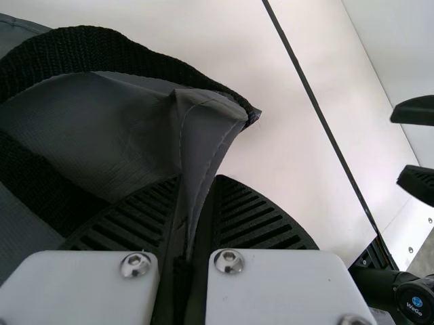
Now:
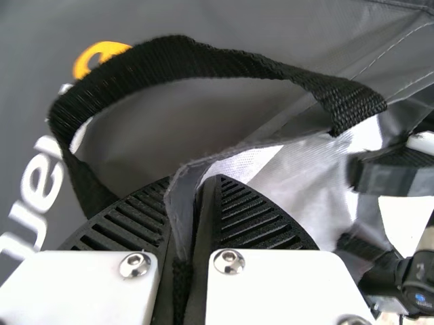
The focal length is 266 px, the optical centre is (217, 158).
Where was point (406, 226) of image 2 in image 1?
[406, 237]
